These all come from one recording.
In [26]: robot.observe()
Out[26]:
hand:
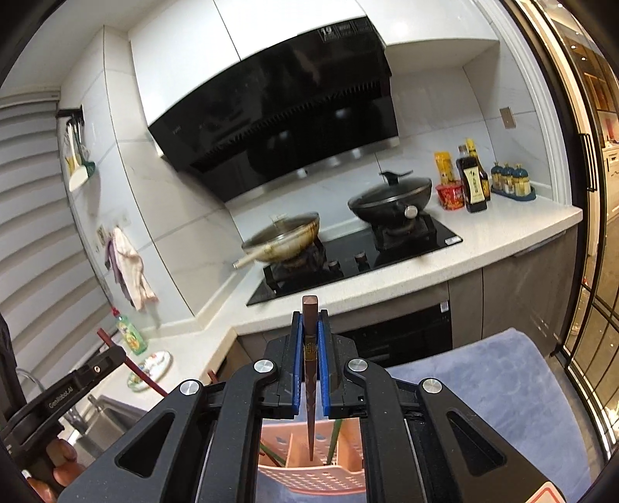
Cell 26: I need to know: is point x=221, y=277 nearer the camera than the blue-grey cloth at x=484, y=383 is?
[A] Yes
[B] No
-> [B]
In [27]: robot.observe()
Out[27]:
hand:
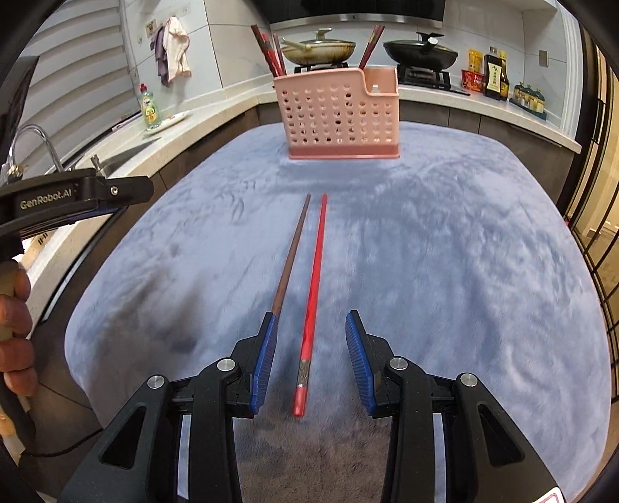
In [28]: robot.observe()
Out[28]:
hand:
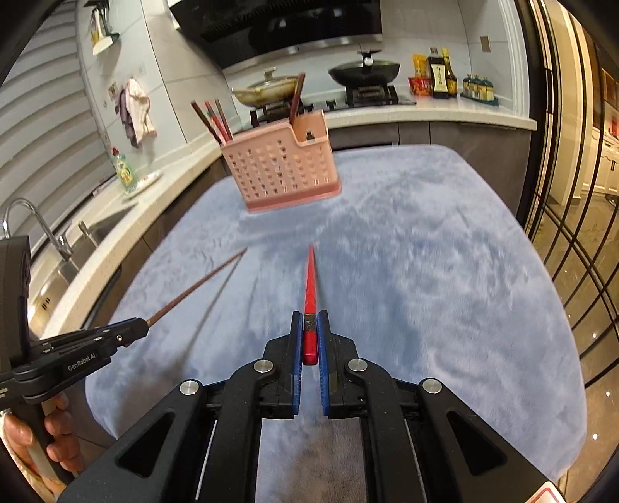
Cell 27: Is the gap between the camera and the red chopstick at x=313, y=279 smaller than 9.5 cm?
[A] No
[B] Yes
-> [A]
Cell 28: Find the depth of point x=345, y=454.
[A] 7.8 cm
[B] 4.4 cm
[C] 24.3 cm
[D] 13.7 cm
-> [D]
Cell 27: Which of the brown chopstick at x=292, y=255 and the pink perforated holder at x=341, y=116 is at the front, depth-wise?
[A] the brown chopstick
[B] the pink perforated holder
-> [A]
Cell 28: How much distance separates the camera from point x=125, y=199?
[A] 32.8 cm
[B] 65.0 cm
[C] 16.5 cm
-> [B]
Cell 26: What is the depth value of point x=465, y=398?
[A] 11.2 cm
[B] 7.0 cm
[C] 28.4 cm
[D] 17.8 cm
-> [C]
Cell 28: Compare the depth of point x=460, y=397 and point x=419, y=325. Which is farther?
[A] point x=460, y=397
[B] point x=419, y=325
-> [B]
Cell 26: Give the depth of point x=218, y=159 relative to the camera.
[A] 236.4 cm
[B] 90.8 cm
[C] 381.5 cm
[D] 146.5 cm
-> [B]
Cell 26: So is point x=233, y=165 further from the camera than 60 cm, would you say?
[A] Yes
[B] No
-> [A]
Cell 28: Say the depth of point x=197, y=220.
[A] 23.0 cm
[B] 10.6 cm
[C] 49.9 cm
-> [C]
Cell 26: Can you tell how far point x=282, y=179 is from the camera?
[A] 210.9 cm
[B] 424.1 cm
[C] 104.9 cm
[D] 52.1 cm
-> [C]
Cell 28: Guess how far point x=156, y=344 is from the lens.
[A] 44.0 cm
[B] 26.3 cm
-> [B]
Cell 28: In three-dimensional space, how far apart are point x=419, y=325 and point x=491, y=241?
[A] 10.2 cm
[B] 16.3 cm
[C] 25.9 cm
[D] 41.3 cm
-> [B]
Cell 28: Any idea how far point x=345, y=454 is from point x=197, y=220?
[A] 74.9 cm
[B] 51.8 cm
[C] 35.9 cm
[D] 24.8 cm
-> [B]
